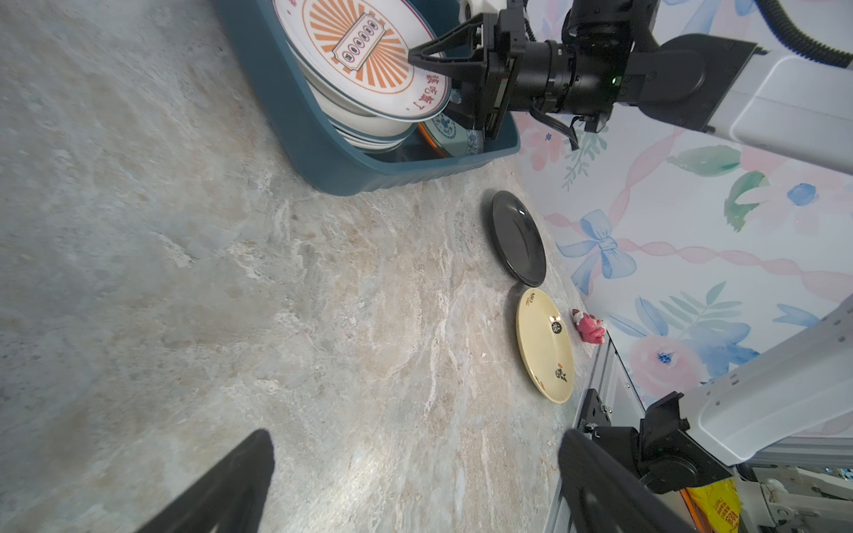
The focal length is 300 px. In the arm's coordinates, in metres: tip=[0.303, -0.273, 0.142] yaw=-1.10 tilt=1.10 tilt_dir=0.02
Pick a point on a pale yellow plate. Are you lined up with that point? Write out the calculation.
Pale yellow plate: at (544, 343)
Going straight down, the gripper lands at: (281, 437)
Gap right in the picture ≈ 0.364 m
Gap up in the picture ≈ 0.115 m
Picture right, in the arm's axes = (cos(yaw), sin(yaw)) = (cos(-1.10), sin(-1.10)) = (0.454, -0.891)
Picture up, in the arm's axes = (-sin(yaw), cos(yaw)) = (0.891, 0.454)
Move = gap right * picture right + gap up * picture up = 0.364 * (0.454, -0.891) + 0.115 * (0.891, 0.454) = (0.268, -0.272) m
New position = tip + move = (0.303, -0.273) + (0.268, -0.272) = (0.571, -0.545) m
Distance to move = sqrt(0.268^2 + (-0.272)^2) = 0.382 m
Lined up (within 0.02 m)? 0.382 >= 0.02, so no
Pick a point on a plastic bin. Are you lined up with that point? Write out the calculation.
Plastic bin: at (323, 152)
Going straight down, the gripper lands at: (281, 437)
Gap right in the picture ≈ -0.024 m (as if seen from straight overhead; perspective puts the point's pixel right of the landing spot)
Gap up in the picture ≈ 0.164 m
Picture right, in the arm's axes = (cos(yaw), sin(yaw)) = (cos(-1.10), sin(-1.10)) = (0.454, -0.891)
Picture up, in the arm's axes = (-sin(yaw), cos(yaw)) = (0.891, 0.454)
Move = gap right * picture right + gap up * picture up = -0.024 * (0.454, -0.891) + 0.164 * (0.891, 0.454) = (0.135, 0.096) m
New position = tip + move = (0.303, -0.273) + (0.135, 0.096) = (0.438, -0.177) m
Distance to move = sqrt(0.135^2 + 0.096^2) = 0.166 m
Lined up (within 0.02 m)? 0.166 >= 0.02, so no
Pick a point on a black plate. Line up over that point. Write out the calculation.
Black plate: at (516, 240)
Going straight down, the gripper lands at: (281, 437)
Gap right in the picture ≈ 0.308 m
Gap up in the picture ≈ 0.257 m
Picture right, in the arm's axes = (cos(yaw), sin(yaw)) = (cos(-1.10), sin(-1.10)) = (0.454, -0.891)
Picture up, in the arm's axes = (-sin(yaw), cos(yaw)) = (0.891, 0.454)
Move = gap right * picture right + gap up * picture up = 0.308 * (0.454, -0.891) + 0.257 * (0.891, 0.454) = (0.369, -0.158) m
New position = tip + move = (0.303, -0.273) + (0.369, -0.158) = (0.672, -0.431) m
Distance to move = sqrt(0.369^2 + (-0.158)^2) = 0.401 m
Lined up before the move (within 0.02 m)? 0.401 >= 0.02, so no
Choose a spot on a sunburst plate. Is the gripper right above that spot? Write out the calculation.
Sunburst plate: at (360, 45)
Going straight down, the gripper lands at: (281, 437)
Gap right in the picture ≈ -0.009 m (as if seen from straight overhead; perspective puts the point's pixel right of the landing spot)
Gap up in the picture ≈ 0.299 m
Picture right, in the arm's axes = (cos(yaw), sin(yaw)) = (cos(-1.10), sin(-1.10)) = (0.454, -0.891)
Picture up, in the arm's axes = (-sin(yaw), cos(yaw)) = (0.891, 0.454)
Move = gap right * picture right + gap up * picture up = -0.009 * (0.454, -0.891) + 0.299 * (0.891, 0.454) = (0.262, 0.144) m
New position = tip + move = (0.303, -0.273) + (0.262, 0.144) = (0.565, -0.129) m
Distance to move = sqrt(0.262^2 + 0.144^2) = 0.299 m
Lined up (within 0.02 m)? 0.299 >= 0.02, so no
